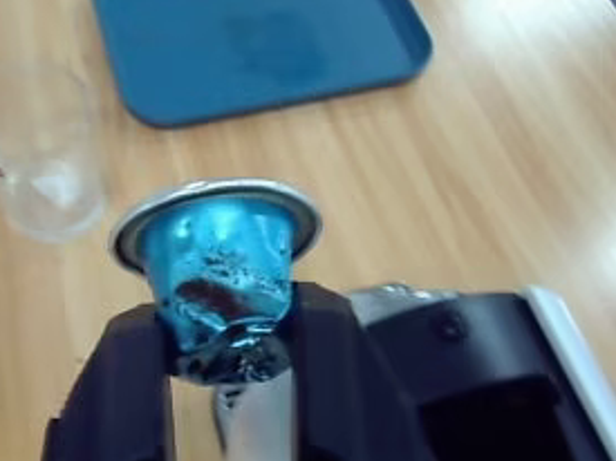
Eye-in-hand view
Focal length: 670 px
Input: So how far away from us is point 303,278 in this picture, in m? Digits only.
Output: 0.418
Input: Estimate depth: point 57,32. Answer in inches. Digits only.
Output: 20.0
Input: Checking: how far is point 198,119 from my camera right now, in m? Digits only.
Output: 0.473
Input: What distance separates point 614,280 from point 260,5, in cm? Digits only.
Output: 32.5
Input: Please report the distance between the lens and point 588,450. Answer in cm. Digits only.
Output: 15.5
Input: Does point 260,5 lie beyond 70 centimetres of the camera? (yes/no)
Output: No.
